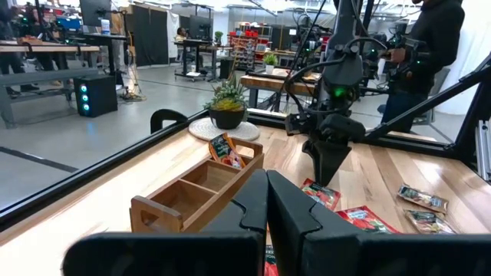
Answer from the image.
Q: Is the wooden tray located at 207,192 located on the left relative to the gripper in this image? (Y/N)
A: Y
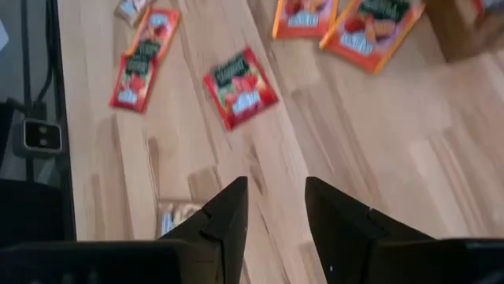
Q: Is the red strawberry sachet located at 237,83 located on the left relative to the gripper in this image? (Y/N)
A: Y
